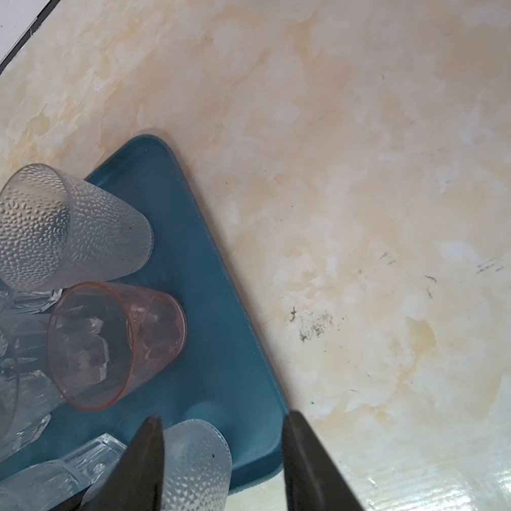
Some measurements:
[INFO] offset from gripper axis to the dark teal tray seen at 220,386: 0.004 m left; 0.122 m down
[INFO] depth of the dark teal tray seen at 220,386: 0.262 m
